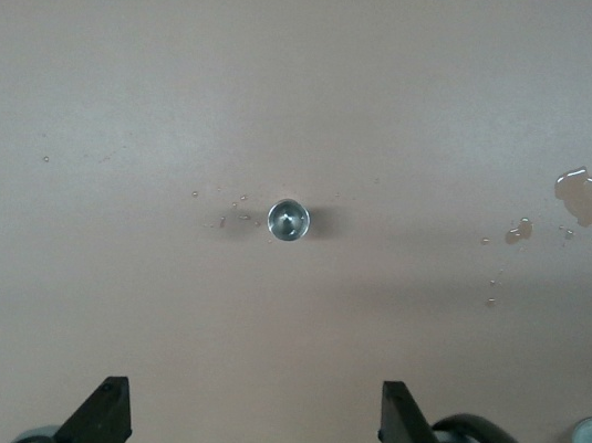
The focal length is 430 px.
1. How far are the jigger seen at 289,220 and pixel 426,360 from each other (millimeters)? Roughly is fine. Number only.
323
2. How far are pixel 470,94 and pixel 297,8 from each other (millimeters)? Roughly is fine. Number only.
265
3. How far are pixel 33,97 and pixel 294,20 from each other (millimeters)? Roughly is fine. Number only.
375
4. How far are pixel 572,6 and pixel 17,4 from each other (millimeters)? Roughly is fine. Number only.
747
